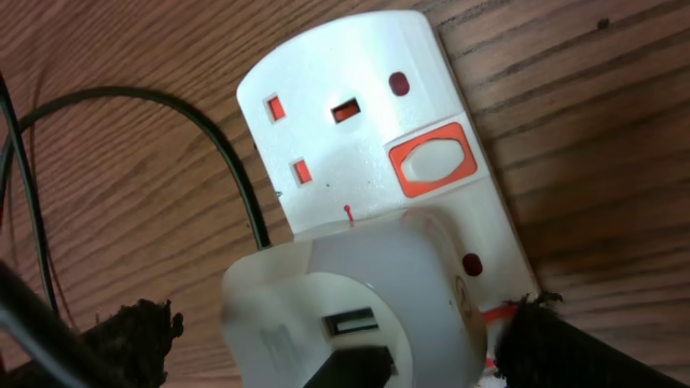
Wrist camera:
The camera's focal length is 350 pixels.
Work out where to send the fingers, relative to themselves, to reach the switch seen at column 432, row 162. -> Right: 1.0 in, then up: 1.5 in, then forward: 0.8 in.
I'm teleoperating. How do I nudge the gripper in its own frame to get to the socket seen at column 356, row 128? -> Right: 0.2 in, then up: 1.8 in, then forward: 1.2 in.
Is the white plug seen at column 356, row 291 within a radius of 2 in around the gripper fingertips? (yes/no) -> Yes.
